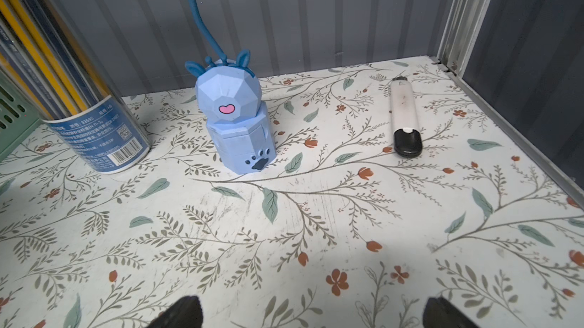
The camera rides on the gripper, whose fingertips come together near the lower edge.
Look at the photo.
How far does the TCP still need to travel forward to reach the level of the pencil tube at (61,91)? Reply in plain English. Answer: Along where the gripper points, the separation between its tips and the pencil tube at (61,91) is 161 millimeters.
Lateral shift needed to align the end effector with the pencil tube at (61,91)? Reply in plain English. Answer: In the left-right direction, the pencil tube at (61,91) is displaced from the claw by 233 millimeters left.
